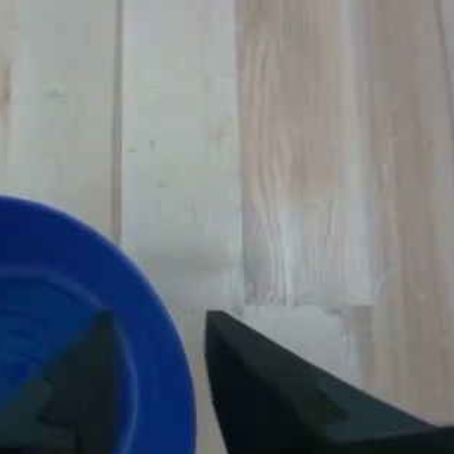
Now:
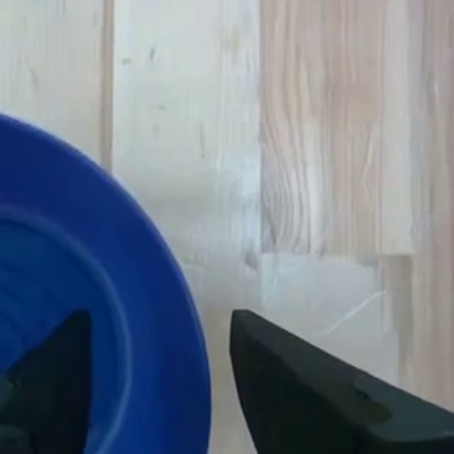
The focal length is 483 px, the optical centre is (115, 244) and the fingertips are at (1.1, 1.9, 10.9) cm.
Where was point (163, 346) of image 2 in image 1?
[161, 381]
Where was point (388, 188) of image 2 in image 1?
[348, 250]
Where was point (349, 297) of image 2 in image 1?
[320, 341]
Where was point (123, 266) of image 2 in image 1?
[129, 316]
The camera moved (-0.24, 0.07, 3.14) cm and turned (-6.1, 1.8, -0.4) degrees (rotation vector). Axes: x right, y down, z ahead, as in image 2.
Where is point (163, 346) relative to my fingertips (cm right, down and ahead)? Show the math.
Match in image 1: (161, 381)
Lens distortion: small
With the camera's turn undone = (161, 381) rotated by (6.1, -1.8, 0.4) degrees = (144, 327)
Disparity in x = 144 - 163 = -19 px
Pixels from centre = 144 - 115 = 29 px
Depth = (focal length * move right - pixels from centre * move ahead) / disparity = (483 * (-0.24) - 29 * 3.14) / (-19) = (-115.92 - 91.06) / (-19) = -206.98 / (-19) = 10.9 cm
Right of the camera = (x - centre x) * depth / focal length = (163 - 115) * 10.9 / 483 = 1.1 cm
Down from the camera = (y - centre y) * depth / focal length = (346 - 244) * 10.9 / 483 = 2.3 cm
Offset = (right, down, depth) - fingertips = (1.1, 2.3, 10.9) - (1.1, 1.9, 10.9) = (0.0, 0.4, 0.0) cm
Between the fingers? yes
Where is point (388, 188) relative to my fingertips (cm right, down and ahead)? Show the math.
Match in image 1: (348, 250)
Lens distortion: small
With the camera's turn undone = (348, 250) rotated by (6.1, -1.8, 0.4) degrees = (331, 200)
Disparity in x = 331 - 388 = -57 px
Pixels from centre = 331 - 115 = 216 px
Depth = (focal length * move right - pixels from centre * move ahead) / disparity = (483 * (-0.24) - 216 * 3.14) / (-57) = (-115.92 - 678.24) / (-57) = -794.16 / (-57) = 13.9 cm
Right of the camera = (x - centre x) * depth / focal length = (388 - 115) * 13.9 / 483 = 7.9 cm
Down from the camera = (y - centre y) * depth / focal length = (188 - 244) * 13.9 / 483 = -1.6 cm
Offset = (right, down, depth) - fingertips = (7.9, -1.6, 13.9) - (1.1, 1.9, 10.9) = (6.8, -3.5, 3.0) cm
Between the fingers? no
